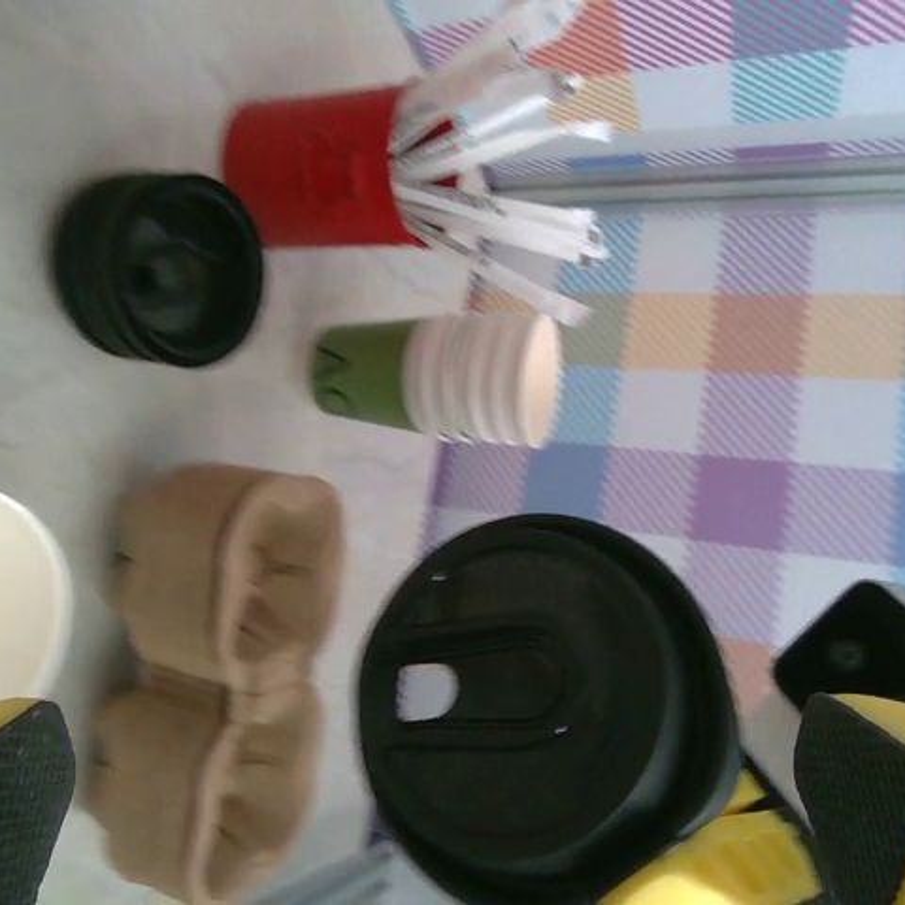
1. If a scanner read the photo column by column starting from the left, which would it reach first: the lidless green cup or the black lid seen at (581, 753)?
the lidless green cup
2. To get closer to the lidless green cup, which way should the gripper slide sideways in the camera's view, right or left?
left
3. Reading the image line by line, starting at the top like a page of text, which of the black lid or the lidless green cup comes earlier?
the lidless green cup
